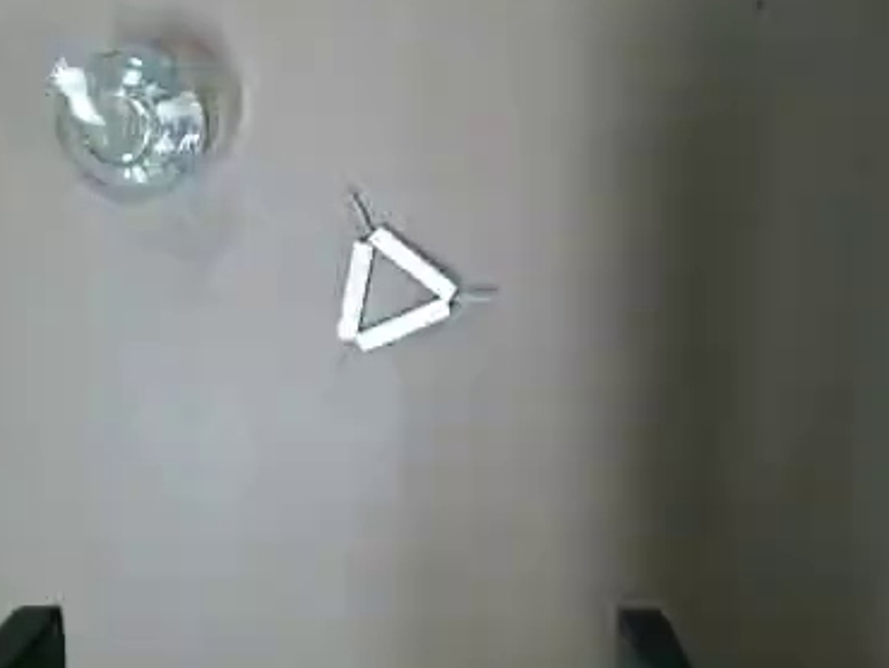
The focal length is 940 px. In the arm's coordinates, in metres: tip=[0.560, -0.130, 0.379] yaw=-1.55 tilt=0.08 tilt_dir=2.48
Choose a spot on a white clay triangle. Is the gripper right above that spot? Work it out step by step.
White clay triangle: at (392, 294)
Where the gripper would land: (428, 282)
Error right in the picture ≈ -0.020 m
Error up in the picture ≈ -0.008 m
Picture right, in the arm's axes = (cos(yaw), sin(yaw)) = (cos(-1.55), sin(-1.55)) = (0.021, -1.000)
Picture up, in the arm's axes = (-sin(yaw), cos(yaw)) = (1.000, 0.021)
Move = error right × picture right + error up × picture up = -0.020 × (0.021, -1.000) + (-0.008) × (1.000, 0.021) = (-0.008, 0.020) m
New position = tip + move = (0.560, -0.130) + (-0.008, 0.020) = (0.552, -0.110) m
Distance to move = √((-0.008)² + 0.020²) = 0.022 m
Lined up (within 0.02 m)? 0.022 ≥ 0.02, so no
